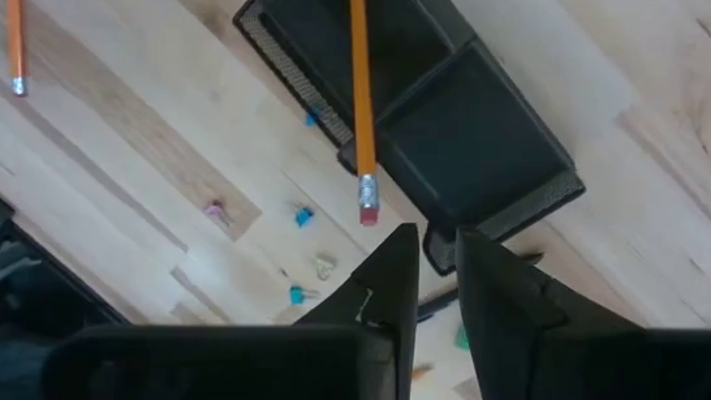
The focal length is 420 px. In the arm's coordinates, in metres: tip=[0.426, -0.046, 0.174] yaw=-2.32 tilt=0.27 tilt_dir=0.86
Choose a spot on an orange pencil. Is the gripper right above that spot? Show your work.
Orange pencil: at (12, 28)
Going straight down, the gripper lands at: (489, 100)
Error right in the image ~ -0.378 m
Error up in the image ~ 0.038 m
Image right, in the arm's axes = (cos(yaw), sin(yaw)) = (cos(-2.32), sin(-2.32)) = (-0.681, -0.732)
Image up, in the arm's axes = (-sin(yaw), cos(yaw)) = (0.732, -0.681)
Move = error right * image right + error up * image up = -0.378 * (-0.681, -0.732) + 0.038 * (0.732, -0.681) = (0.285, 0.251) m
Goal = tip + move = (0.426, -0.046) + (0.285, 0.251) = (0.711, 0.205) m
Distance to move = sqrt(0.285**2 + 0.251**2) = 0.380 m
Lined up (within 0.02 m)? 0.380 >= 0.02, so no
